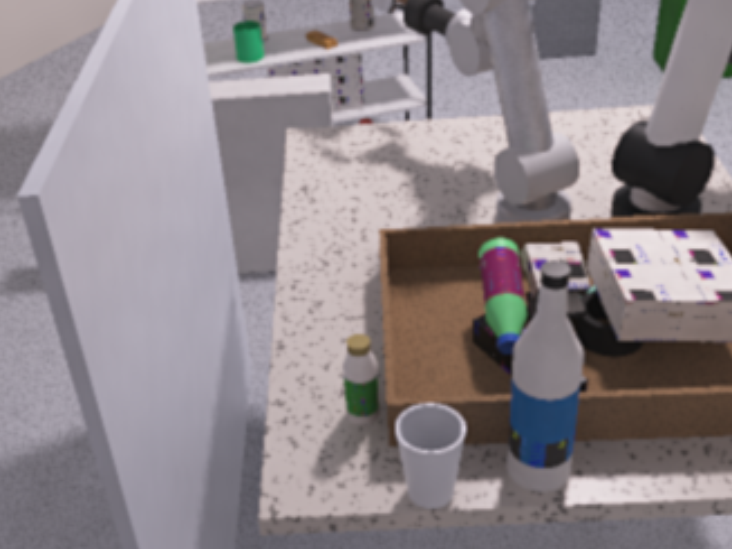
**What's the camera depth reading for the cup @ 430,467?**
roughly 109 cm

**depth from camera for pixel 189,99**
roughly 168 cm

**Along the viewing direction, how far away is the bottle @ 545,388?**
roughly 106 cm

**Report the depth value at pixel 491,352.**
roughly 134 cm

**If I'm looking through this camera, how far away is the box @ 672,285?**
roughly 128 cm

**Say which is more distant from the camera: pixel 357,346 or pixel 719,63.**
pixel 719,63

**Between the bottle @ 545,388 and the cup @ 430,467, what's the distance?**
roughly 16 cm

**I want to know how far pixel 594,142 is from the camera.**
roughly 186 cm

